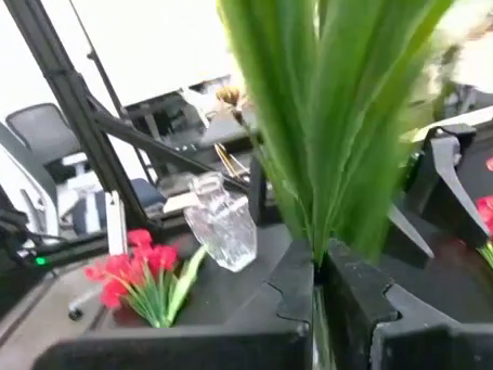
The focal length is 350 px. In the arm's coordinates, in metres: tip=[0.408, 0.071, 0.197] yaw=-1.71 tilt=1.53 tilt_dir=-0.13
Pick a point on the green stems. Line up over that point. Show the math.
Green stems: pixel (316, 117)
Where the gripper would land: (325, 252)
Error right in the image ≈ 0.008 m, after correcting for the viewing angle (in raw pixels, the point is left of the landing spot)
Error up in the image ≈ 0.011 m
Image right, in the arm's axes = (cos(yaw), sin(yaw)) = (cos(-1.71), sin(-1.71)) = (-0.139, -0.990)
Image up, in the arm's axes = (-sin(yaw), cos(yaw)) = (0.990, -0.139)
Move = error right × image right + error up × image up = 0.008 × (-0.139, -0.990) + 0.011 × (0.990, -0.139) = (0.010, -0.009) m
New position = tip + move = (0.408, 0.071) + (0.010, -0.009) = (0.418, 0.062) m
Length of the move = √(0.010² + (-0.009)²) = 0.013 m
Lined up already (within 0.02 m)? 0.013 < 0.02, so yes
